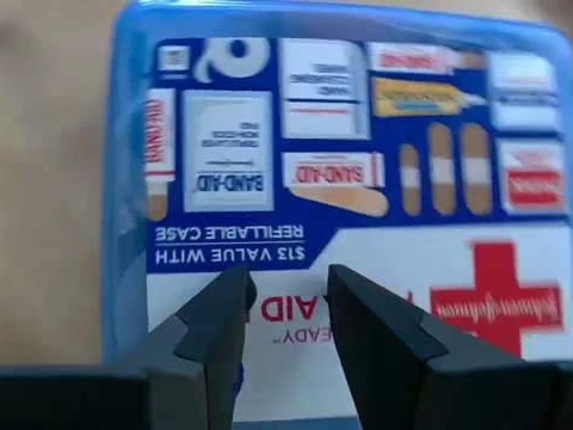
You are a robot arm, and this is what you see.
Would a small move of the gripper to the camera's right take it farther from the red cross?
a: no
b: yes
-> a: no
Swinging the camera right or left: which one points it more away from the red cross?
a: right
b: left
-> b: left
